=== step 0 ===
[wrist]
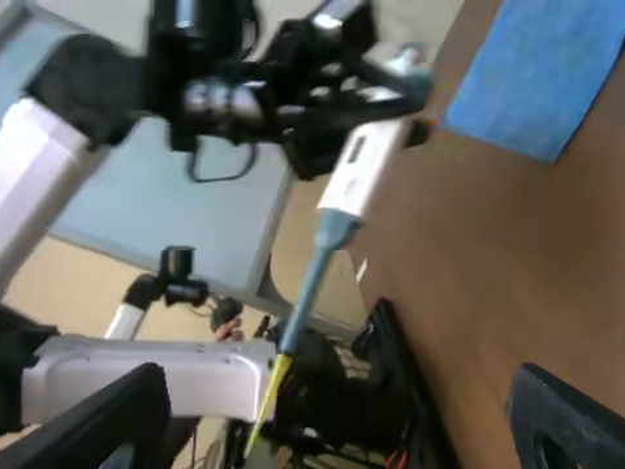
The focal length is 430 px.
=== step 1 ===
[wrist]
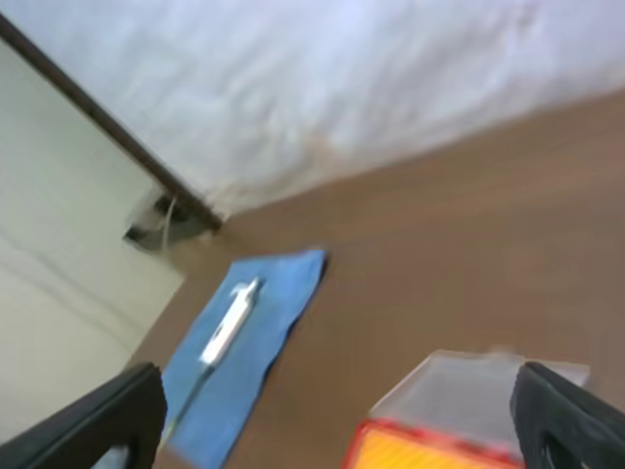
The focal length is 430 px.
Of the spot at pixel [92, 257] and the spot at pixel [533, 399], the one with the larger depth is the spot at pixel [92, 257].
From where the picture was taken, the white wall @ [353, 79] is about 57.9 centimeters away.
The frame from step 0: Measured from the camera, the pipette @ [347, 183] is 24.8 centimeters away.
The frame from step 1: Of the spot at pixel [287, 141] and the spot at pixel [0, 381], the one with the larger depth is the spot at pixel [0, 381].
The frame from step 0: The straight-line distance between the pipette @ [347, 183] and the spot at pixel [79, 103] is 19.6 centimeters.
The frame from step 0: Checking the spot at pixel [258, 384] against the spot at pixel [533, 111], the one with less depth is the spot at pixel [258, 384].
